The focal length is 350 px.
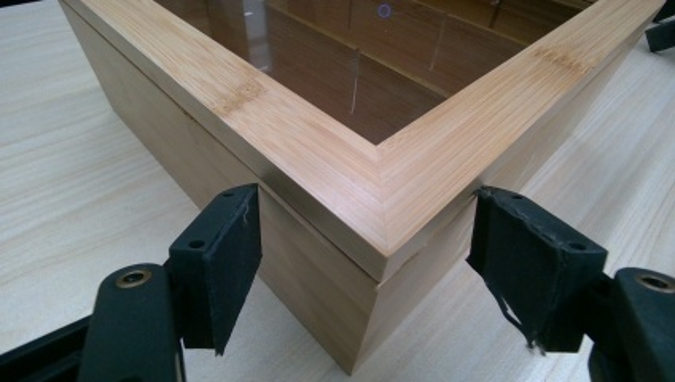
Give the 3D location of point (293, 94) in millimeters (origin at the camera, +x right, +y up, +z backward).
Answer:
(-12, 25, -91)

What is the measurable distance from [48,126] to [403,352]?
0.831ft

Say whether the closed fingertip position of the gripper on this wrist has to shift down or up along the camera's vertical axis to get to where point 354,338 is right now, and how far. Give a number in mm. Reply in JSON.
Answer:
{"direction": "down", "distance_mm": 38}

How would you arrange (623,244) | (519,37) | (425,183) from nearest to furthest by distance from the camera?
(425,183), (623,244), (519,37)

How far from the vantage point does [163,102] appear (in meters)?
0.12

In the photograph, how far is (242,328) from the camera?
0.14m

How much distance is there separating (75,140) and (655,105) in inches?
16.73

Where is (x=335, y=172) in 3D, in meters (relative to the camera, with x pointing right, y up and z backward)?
(-0.001, 0.004, -0.083)

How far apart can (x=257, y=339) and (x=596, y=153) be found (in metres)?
0.24

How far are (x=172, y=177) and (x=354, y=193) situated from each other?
0.15m

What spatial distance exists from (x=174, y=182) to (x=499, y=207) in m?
0.17

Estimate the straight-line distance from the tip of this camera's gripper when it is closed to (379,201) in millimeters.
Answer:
36

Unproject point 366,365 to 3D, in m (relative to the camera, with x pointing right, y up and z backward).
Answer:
(0.011, -0.068, -0.135)

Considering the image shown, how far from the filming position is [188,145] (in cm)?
12.7

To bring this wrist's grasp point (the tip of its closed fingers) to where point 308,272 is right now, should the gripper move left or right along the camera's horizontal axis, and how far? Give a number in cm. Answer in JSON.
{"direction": "left", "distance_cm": 1.9}

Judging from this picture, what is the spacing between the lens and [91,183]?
19.1 cm

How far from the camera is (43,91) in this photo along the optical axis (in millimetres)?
248

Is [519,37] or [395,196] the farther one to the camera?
[519,37]

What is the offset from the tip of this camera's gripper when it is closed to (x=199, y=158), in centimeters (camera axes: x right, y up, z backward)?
(-5.9, 1.9, -0.9)

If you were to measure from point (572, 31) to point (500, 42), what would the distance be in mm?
36

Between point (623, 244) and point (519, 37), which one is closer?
point (623, 244)

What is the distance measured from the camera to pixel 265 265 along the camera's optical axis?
13.9 cm

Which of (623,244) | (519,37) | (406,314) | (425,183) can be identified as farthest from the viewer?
(519,37)

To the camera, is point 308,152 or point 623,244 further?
point 623,244

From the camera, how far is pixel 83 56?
0.931 feet

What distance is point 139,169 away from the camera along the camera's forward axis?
200mm

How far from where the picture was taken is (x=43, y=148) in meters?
0.21
